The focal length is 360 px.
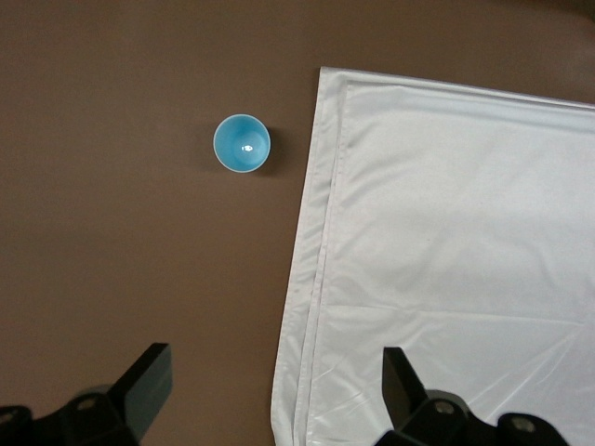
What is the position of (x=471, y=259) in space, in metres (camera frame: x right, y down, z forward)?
(0.281, 0.053, 0.587)

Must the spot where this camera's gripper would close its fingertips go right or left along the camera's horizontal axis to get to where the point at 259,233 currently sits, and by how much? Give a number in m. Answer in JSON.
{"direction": "left", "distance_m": 0.055}

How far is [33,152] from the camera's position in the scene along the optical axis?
0.56 metres

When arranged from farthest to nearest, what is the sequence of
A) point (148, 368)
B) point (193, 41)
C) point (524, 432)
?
point (193, 41)
point (148, 368)
point (524, 432)

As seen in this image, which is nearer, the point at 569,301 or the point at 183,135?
the point at 183,135

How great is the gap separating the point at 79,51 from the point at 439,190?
1.951 ft

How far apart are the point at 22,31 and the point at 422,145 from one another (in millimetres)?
630

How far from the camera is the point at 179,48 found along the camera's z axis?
543mm

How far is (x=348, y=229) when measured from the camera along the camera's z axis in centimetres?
58.0

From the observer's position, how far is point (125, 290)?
23.31 inches

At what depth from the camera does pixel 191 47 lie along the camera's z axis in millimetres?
543

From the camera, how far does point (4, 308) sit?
0.59 meters

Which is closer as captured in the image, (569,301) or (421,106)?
(421,106)

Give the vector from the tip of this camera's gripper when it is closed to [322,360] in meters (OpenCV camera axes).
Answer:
(0.047, 0.165, 0.445)

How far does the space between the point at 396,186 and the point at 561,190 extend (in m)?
0.27

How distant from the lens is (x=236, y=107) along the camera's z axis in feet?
1.82

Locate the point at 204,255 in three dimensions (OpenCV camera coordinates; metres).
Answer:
(-0.157, 0.045, 0.586)

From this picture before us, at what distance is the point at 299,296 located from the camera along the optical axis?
59.5cm

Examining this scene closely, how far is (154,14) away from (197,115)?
0.16m

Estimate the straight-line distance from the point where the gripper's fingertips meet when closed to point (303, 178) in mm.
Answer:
429

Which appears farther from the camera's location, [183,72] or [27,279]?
[27,279]

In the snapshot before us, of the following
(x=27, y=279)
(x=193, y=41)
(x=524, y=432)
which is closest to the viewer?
(x=524, y=432)

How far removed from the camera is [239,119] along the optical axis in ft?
1.63

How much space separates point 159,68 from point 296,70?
0.21 metres

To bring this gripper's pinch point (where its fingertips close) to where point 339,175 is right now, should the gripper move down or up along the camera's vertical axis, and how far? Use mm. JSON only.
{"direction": "up", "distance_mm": 144}

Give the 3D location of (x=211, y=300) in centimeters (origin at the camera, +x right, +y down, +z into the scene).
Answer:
(-14.7, 12.2, 59.6)

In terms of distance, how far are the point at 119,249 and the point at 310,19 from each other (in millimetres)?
468
